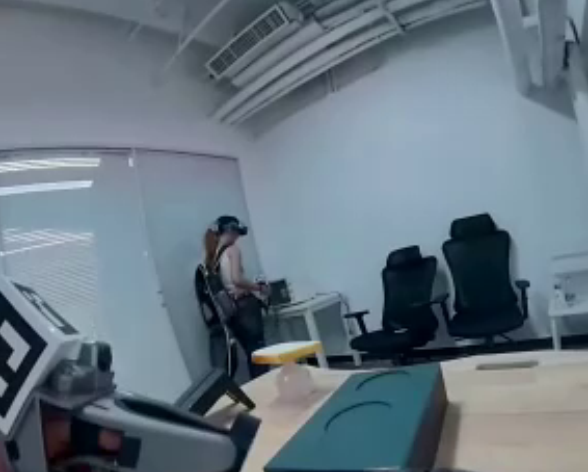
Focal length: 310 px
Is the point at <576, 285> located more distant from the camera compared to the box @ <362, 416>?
yes
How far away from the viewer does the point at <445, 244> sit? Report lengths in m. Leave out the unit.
2.23
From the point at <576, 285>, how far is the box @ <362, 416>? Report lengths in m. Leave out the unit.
2.25
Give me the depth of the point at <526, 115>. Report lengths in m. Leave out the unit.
1.93
